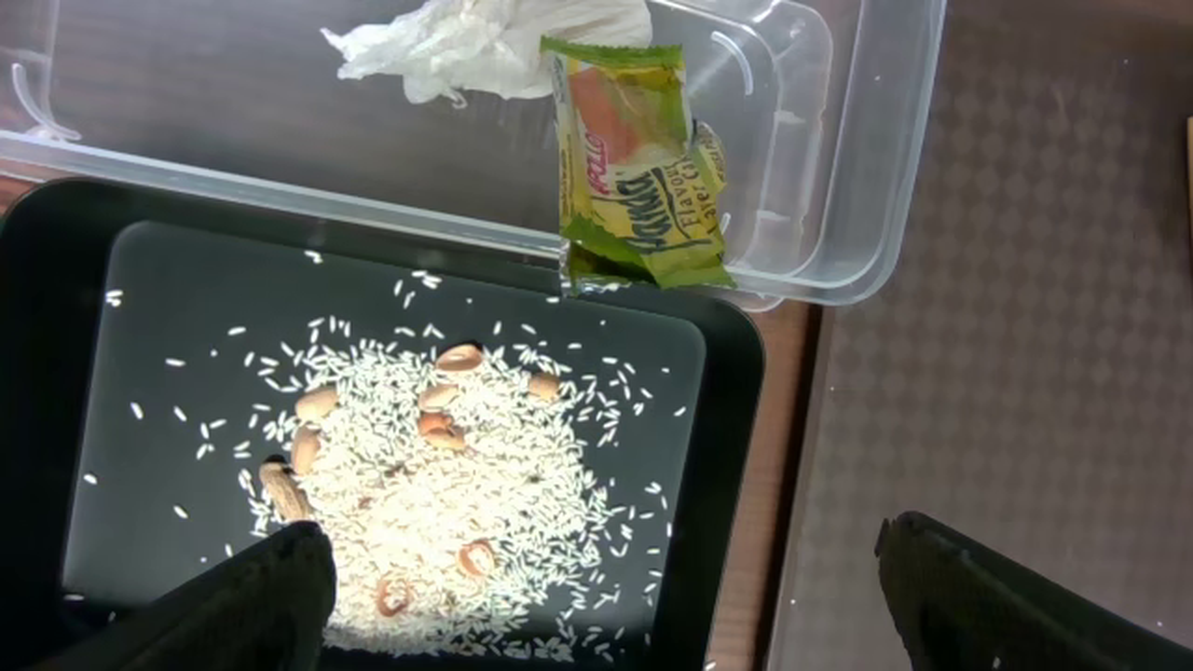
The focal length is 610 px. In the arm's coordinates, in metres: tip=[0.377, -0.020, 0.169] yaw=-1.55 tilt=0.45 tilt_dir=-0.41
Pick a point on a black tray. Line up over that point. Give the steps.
Black tray: pixel (205, 261)
Spot straight below the gripper: (519, 394)
Error right in the picture ~ -0.124 m
Error up in the picture ~ 0.056 m
Picture right, in the arm's axes = (cos(yaw), sin(yaw)) = (cos(-1.55), sin(-1.55)) = (0.021, -1.000)
Picture up, in the arm's axes = (-sin(yaw), cos(yaw)) = (1.000, 0.021)
Move = error right * picture right + error up * picture up = -0.124 * (0.021, -1.000) + 0.056 * (1.000, 0.021) = (0.053, 0.125) m
Goal = tip + move = (0.377, -0.020) + (0.053, 0.125) = (0.430, 0.105) m
Length of the move = sqrt(0.053**2 + 0.125**2) = 0.136 m
Lined up to begin with (within 0.02 m)? 0.136 >= 0.02, so no
